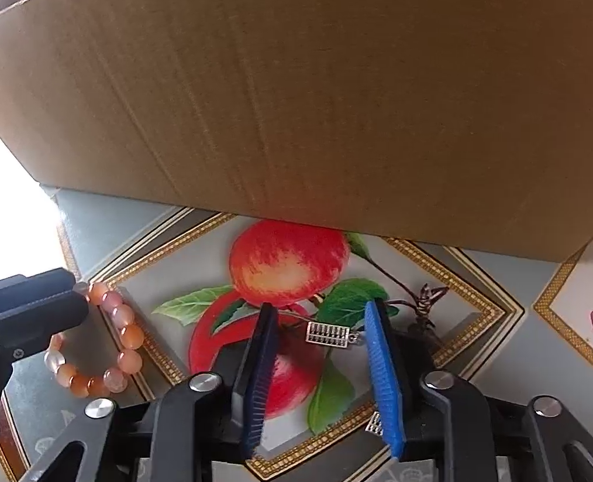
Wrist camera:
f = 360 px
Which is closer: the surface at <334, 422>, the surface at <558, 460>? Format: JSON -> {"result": "surface at <558, 460>"}
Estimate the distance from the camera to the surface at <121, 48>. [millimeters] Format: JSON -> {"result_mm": 80}
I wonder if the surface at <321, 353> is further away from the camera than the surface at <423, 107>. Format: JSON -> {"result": true}
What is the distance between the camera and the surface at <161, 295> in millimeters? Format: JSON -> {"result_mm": 141}
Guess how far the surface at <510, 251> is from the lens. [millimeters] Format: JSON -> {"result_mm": 128}
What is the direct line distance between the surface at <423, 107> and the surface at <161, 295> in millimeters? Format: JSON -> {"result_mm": 120}
